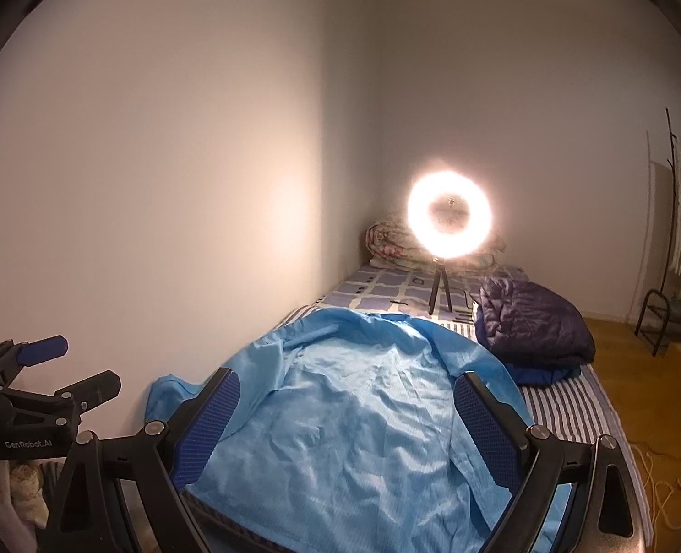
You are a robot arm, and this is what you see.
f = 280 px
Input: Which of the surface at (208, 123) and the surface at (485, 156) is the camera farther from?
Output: surface at (485, 156)
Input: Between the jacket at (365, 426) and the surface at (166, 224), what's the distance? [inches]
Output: 21.1
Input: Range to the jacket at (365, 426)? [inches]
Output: 18.6
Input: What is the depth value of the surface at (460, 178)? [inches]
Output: 33.8
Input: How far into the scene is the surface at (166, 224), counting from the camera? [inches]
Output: 18.3
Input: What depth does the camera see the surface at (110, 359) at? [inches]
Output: 13.9
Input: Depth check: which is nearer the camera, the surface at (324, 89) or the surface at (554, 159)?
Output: surface at (324, 89)
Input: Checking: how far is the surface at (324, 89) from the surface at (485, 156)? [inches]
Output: 44.2
